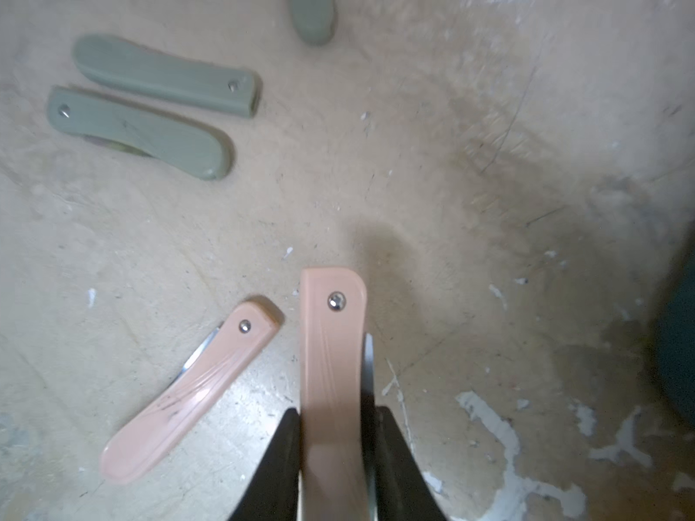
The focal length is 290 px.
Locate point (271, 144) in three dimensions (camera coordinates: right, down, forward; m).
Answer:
(-0.041, -0.057, 0.153)

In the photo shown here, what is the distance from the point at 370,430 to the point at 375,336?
55 mm

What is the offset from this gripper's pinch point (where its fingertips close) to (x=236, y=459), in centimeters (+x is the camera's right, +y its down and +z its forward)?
(-4.9, 3.9, 4.3)

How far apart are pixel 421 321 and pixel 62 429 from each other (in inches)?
7.26

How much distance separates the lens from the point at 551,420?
0.14 m

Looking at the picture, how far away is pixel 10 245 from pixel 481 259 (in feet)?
0.80

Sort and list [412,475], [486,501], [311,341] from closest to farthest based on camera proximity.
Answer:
[412,475]
[311,341]
[486,501]

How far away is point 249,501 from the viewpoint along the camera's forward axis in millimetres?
60

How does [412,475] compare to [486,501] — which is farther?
[486,501]

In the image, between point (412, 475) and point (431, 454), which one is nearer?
point (412, 475)

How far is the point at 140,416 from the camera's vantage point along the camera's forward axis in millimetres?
131

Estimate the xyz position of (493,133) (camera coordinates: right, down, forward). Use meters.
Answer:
(0.075, -0.061, 0.156)

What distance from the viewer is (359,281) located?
94 mm

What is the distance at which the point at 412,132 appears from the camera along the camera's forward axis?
15.5cm

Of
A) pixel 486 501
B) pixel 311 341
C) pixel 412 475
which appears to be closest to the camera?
pixel 412 475

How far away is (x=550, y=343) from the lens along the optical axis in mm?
147

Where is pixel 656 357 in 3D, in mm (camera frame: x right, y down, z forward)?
(144, 42, 146)

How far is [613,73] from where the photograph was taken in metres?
0.16

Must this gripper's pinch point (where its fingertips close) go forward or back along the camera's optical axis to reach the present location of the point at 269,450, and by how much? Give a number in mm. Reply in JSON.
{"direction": "back", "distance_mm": 20}

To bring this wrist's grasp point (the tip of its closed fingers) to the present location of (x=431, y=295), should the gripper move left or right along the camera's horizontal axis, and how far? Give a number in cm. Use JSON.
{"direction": "right", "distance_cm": 4.6}

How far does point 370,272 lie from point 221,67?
0.406ft

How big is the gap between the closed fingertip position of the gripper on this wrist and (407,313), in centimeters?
6.7

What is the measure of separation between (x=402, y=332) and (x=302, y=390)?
6.9 centimetres

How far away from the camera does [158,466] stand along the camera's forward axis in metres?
0.14

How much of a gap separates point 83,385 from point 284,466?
0.448 feet

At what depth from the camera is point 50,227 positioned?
14.6 cm

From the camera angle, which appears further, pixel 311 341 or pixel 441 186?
pixel 441 186
